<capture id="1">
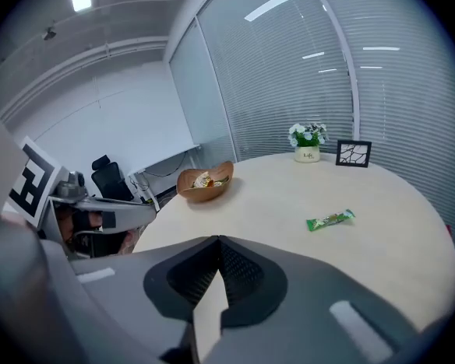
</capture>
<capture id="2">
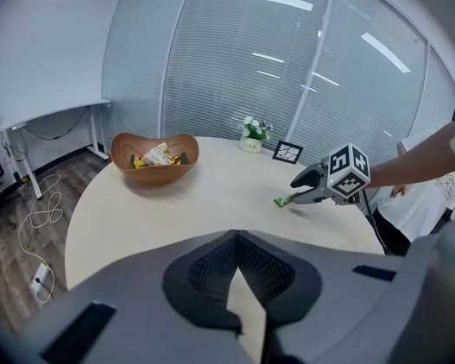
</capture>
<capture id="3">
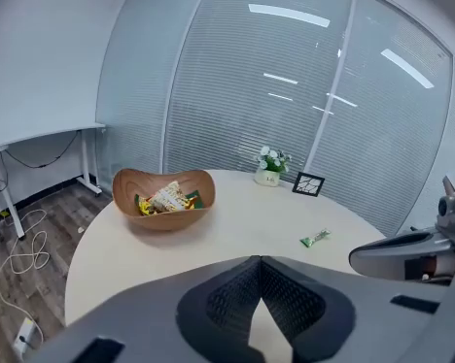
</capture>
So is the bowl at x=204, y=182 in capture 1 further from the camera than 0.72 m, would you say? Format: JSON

{"result": false}

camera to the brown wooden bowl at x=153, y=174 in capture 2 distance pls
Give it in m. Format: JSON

{"result_m": 0.25}

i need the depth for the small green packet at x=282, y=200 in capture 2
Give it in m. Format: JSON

{"result_m": 0.37}

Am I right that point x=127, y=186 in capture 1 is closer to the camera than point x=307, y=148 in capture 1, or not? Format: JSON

{"result": false}

